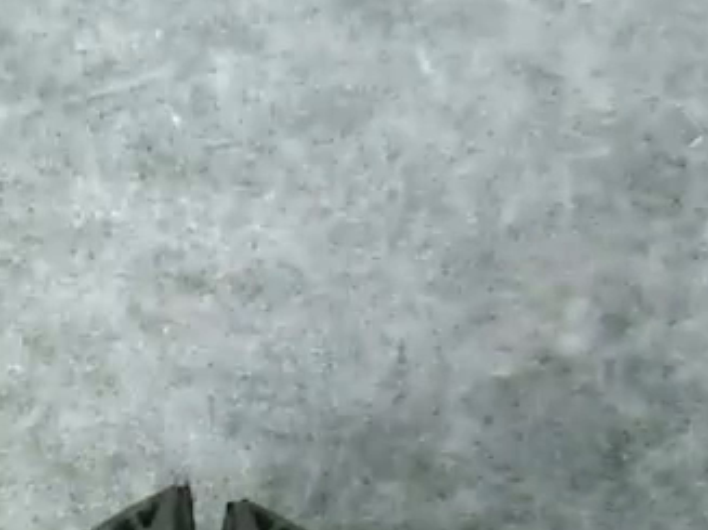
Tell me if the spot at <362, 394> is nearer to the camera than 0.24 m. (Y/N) Y
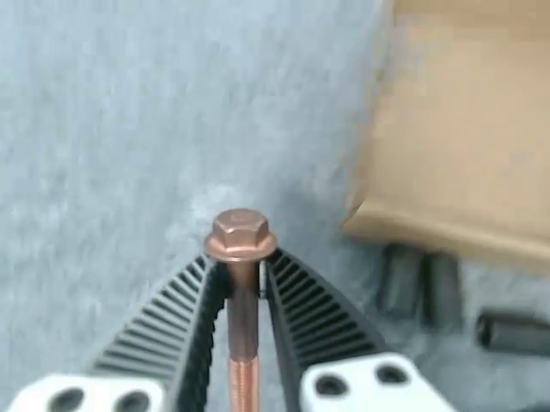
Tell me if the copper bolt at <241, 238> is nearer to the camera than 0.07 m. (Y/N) N
